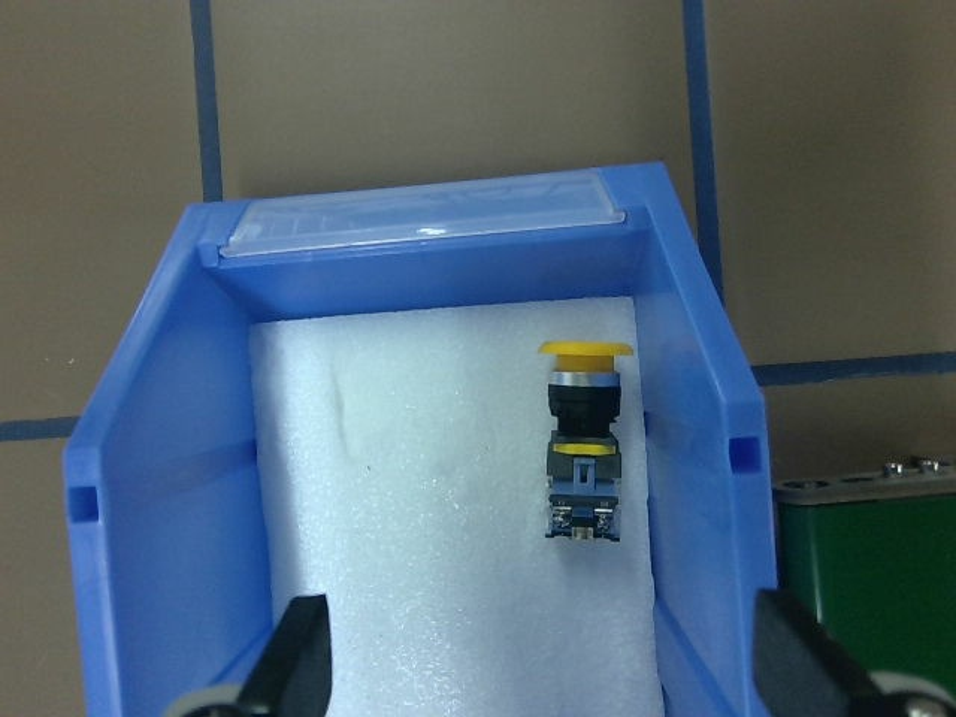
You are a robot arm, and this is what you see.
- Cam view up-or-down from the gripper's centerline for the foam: up
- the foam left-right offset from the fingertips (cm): 4.7 to the left
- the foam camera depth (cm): 30.7
